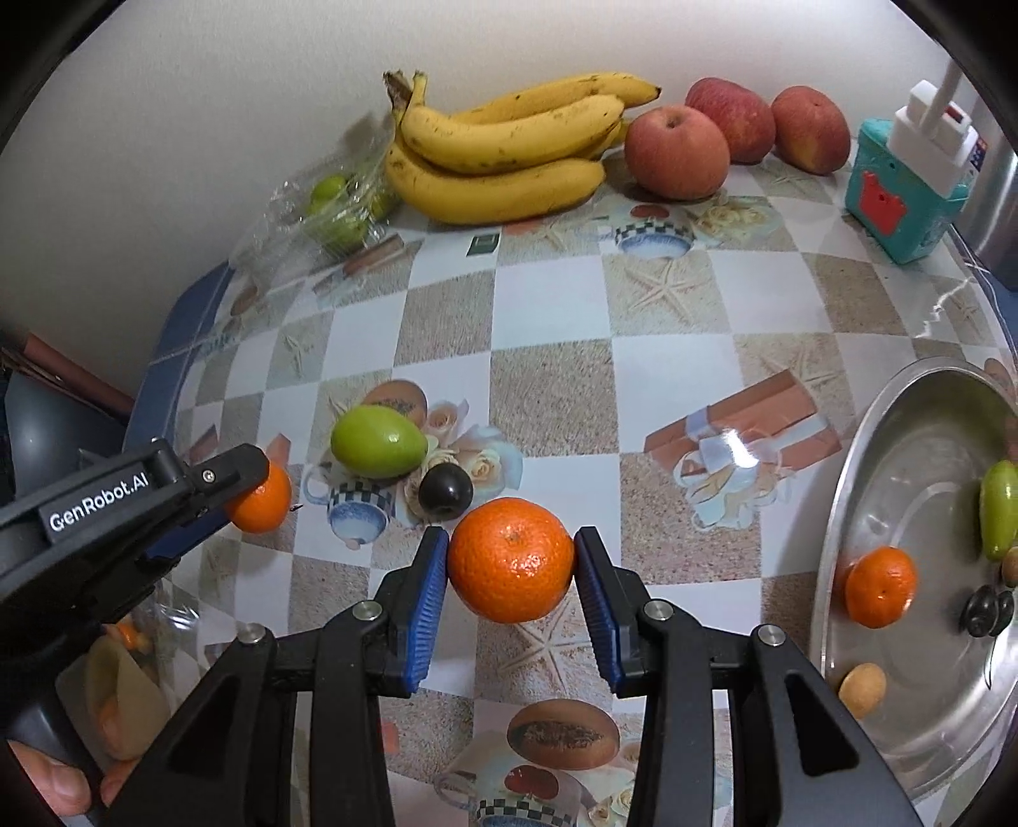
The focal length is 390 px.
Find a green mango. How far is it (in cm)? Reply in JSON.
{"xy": [376, 440], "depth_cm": 18.7}
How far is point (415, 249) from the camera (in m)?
0.270
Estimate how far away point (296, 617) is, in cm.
20.3
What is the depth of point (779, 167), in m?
0.201
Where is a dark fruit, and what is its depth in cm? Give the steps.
Position in the image: (443, 495)
Edges: (426, 511), (466, 472)
Size in pixels = sqrt((466 - 426)^2 + (511 - 472)^2) = 56 px
Actual size: about 2.7 cm
Depth = focal length * actual size / size in pixels = 390 * 2.7 / 56 = 18.8 cm
